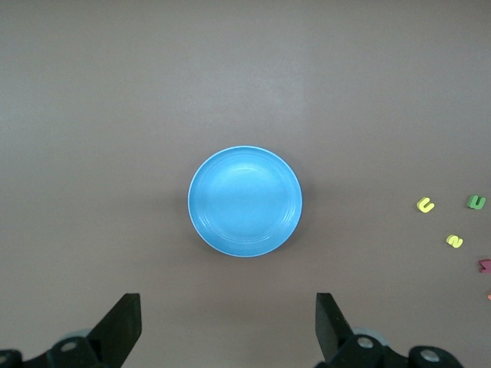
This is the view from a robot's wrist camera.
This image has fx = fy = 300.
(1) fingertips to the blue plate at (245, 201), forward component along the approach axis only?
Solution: 373 mm
